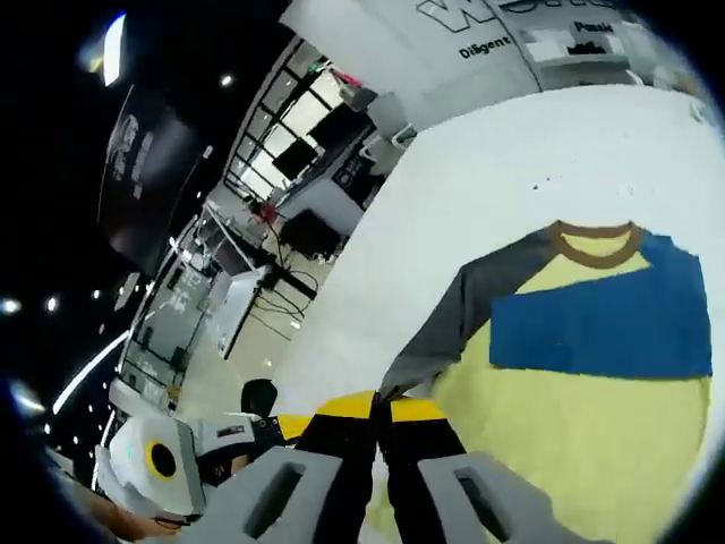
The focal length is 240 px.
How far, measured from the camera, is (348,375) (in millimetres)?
365

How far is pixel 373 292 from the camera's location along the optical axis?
0.451 meters

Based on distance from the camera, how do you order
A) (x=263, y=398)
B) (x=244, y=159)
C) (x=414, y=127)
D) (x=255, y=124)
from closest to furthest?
1. (x=263, y=398)
2. (x=414, y=127)
3. (x=255, y=124)
4. (x=244, y=159)

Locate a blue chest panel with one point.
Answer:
(589, 329)

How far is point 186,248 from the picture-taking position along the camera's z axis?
4.239m

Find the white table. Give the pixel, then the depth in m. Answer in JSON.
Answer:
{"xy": [499, 181], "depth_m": 0.395}

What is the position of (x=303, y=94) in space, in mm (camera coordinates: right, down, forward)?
(-1146, -2940, 2712)

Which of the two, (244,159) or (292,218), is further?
(244,159)

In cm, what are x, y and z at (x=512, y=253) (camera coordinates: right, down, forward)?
(18.8, -4.3, 29.2)

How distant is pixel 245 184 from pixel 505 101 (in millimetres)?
6001

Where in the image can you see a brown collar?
(595, 240)

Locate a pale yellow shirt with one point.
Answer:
(566, 453)

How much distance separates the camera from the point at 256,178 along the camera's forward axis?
15.325 feet

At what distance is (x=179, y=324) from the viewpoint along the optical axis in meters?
3.915

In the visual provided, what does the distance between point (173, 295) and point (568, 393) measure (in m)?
5.949

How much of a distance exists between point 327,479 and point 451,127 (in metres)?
0.969

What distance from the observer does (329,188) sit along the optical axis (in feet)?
6.610

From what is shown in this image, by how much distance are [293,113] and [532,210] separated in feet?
13.827

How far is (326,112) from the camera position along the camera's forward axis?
115.42 inches

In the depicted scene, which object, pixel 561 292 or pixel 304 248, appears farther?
pixel 304 248

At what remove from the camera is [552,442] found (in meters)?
0.140
